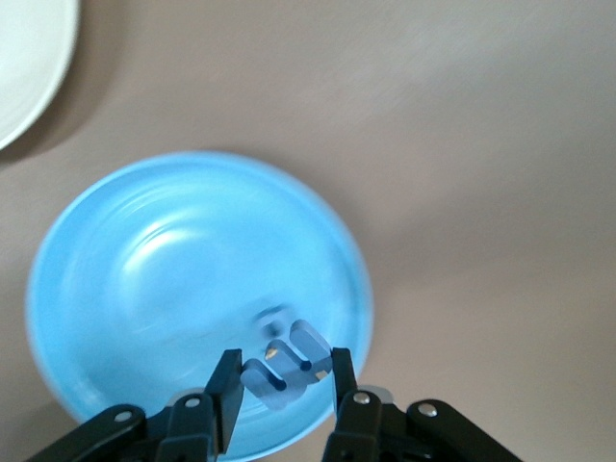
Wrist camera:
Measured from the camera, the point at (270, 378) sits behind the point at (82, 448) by 0.059 m.
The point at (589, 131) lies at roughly 0.238 m from the camera.
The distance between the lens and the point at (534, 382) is 0.273 m.
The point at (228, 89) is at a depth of 0.219 m.
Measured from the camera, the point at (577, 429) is 0.284 m away.
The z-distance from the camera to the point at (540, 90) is 0.231 m.
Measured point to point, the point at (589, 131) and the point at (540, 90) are 0.044 m apart.
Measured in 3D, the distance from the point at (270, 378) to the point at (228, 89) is 0.163 m.
